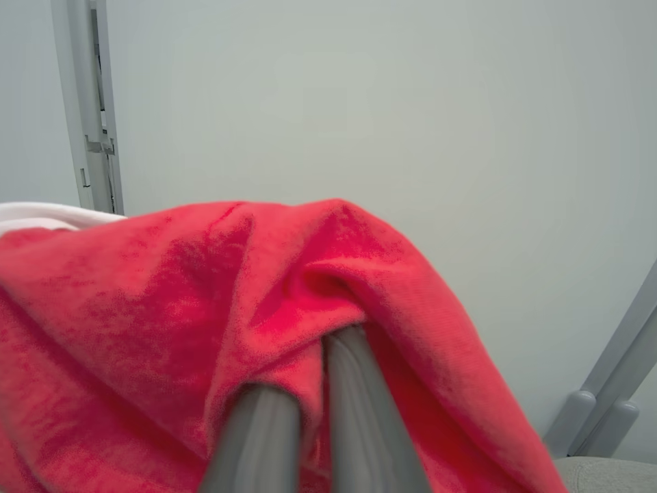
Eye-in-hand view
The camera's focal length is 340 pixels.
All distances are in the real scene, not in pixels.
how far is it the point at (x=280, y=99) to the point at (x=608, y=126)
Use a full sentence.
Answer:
In the real scene, the point at (x=280, y=99) and the point at (x=608, y=126) are separated by 0.464 metres, point to point.
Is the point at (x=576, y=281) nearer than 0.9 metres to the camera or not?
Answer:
yes
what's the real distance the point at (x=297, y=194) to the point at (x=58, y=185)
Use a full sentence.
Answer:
The estimated distance from the point at (x=58, y=185) to the point at (x=297, y=194) is 0.411 metres.
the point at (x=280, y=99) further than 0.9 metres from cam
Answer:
no
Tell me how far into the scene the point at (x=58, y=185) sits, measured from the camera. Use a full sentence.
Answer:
The range from the camera to the point at (x=58, y=185) is 0.530 metres.
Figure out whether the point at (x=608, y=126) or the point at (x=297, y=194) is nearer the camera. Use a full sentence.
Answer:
For the point at (x=297, y=194) versus the point at (x=608, y=126), closer to the camera is the point at (x=608, y=126).
